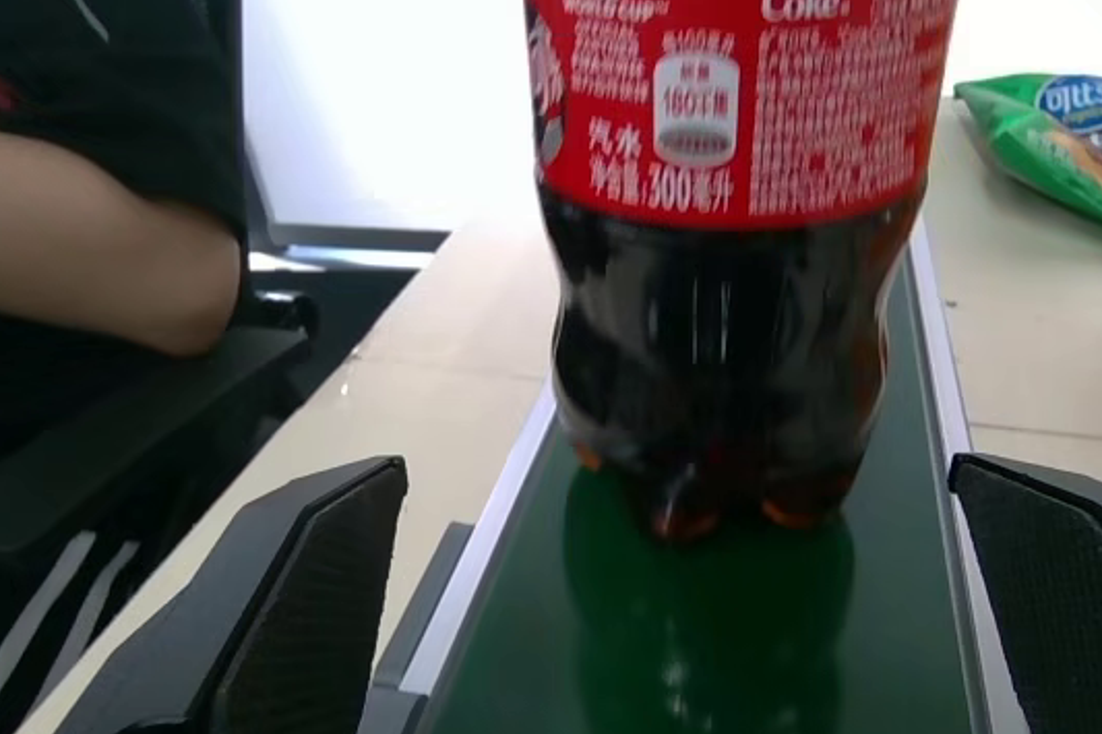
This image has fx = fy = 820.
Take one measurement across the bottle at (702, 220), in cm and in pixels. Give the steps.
Physical size ≈ 5.8 cm
Edges: (544, 220), (912, 220)
Apparent size = 912 - 544 = 368 px
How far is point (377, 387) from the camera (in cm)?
31.9
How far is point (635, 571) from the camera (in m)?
0.145
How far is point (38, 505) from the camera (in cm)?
38.6
